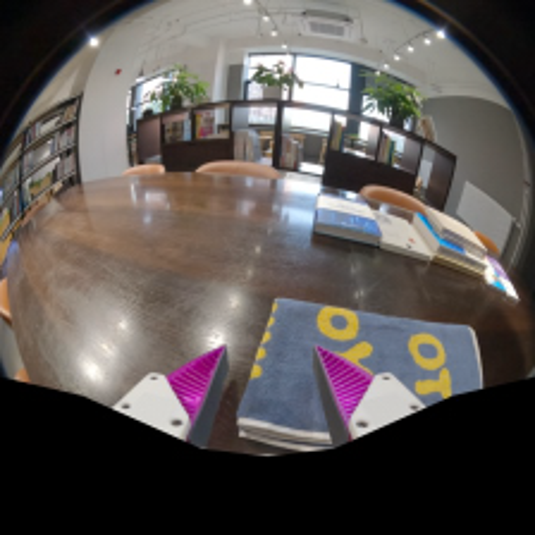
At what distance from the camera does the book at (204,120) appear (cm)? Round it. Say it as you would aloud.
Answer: one hundred thirty-nine centimetres
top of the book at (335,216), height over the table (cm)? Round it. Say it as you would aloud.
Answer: three centimetres
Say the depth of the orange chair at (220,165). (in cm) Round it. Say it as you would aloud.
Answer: eighty-four centimetres
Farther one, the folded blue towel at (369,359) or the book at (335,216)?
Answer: the book
